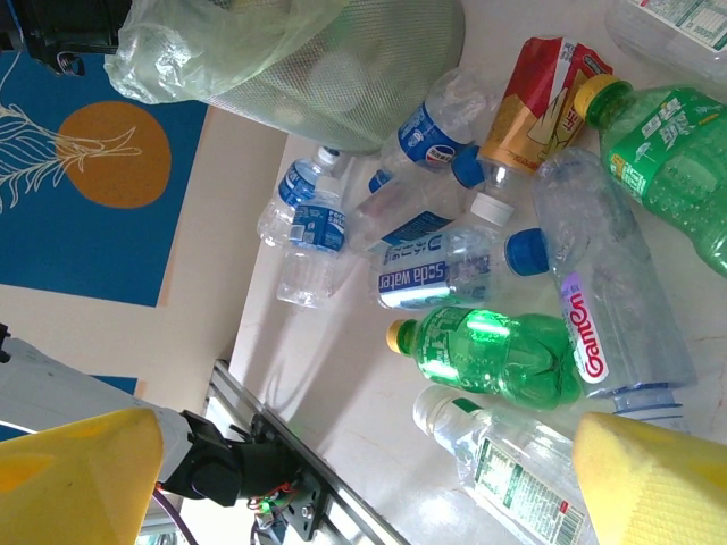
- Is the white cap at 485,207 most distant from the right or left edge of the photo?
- left
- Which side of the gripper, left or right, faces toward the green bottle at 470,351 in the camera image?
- right
